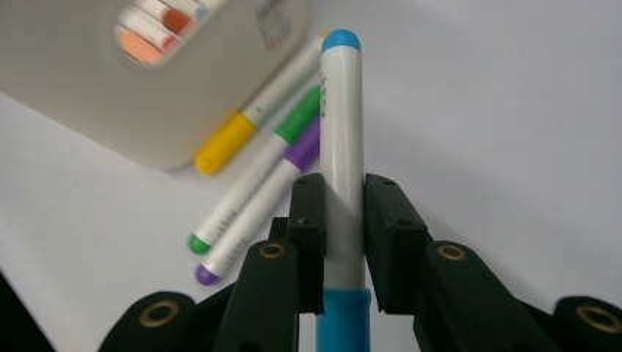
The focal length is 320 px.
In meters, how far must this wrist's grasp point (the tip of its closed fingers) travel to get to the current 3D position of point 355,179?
0.016

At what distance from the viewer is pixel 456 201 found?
191 millimetres

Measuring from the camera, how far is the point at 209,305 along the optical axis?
0.063 meters

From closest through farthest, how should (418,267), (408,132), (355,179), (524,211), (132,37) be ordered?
(418,267) → (355,179) → (524,211) → (408,132) → (132,37)

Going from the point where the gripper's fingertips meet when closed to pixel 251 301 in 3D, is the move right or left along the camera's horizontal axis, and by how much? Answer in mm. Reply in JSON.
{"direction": "left", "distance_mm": 19}

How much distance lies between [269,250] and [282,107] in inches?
6.78

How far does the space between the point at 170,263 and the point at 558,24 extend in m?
0.310

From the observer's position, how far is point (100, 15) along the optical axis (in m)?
0.117

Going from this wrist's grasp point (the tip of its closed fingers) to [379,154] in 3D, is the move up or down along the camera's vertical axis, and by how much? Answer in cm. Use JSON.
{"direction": "up", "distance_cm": 2.1}

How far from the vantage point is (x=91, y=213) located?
0.745ft

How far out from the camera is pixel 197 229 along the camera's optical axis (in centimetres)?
19.6

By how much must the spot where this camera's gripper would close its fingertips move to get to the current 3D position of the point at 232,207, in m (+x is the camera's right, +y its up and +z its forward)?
(-0.057, -0.013, 0.086)

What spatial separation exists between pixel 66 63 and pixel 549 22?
28.7cm

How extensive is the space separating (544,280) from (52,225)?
12.58 inches

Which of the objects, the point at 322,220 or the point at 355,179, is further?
the point at 355,179

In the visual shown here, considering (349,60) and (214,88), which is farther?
(214,88)

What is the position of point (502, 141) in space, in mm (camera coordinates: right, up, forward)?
(120, 22, 199)

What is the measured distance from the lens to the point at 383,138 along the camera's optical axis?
21.2 centimetres

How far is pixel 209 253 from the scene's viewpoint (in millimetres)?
191

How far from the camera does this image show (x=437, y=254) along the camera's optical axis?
68mm

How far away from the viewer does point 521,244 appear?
178 mm

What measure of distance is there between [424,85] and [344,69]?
0.132m

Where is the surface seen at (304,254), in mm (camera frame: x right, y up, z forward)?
(-2, -18, 75)

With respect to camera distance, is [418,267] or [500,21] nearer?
[418,267]

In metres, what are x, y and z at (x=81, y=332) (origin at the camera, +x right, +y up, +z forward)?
(-0.145, -0.099, 0.200)

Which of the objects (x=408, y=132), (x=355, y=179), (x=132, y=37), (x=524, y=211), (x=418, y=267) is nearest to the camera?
(x=418, y=267)

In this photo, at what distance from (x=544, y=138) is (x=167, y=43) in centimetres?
27.0
